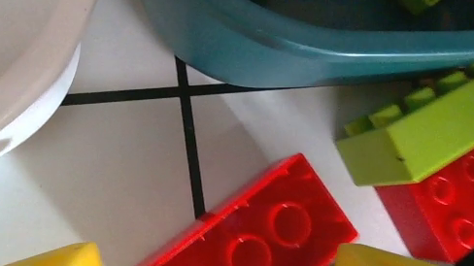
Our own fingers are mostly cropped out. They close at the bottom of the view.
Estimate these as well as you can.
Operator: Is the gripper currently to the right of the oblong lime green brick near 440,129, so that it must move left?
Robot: No.
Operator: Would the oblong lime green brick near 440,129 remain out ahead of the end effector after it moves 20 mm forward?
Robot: Yes.
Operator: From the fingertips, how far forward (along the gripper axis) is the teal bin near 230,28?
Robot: Roughly 10 mm.
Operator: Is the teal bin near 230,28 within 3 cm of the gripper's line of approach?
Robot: No.
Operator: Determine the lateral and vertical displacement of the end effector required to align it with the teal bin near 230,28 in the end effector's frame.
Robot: 3 mm right, then 55 mm up.
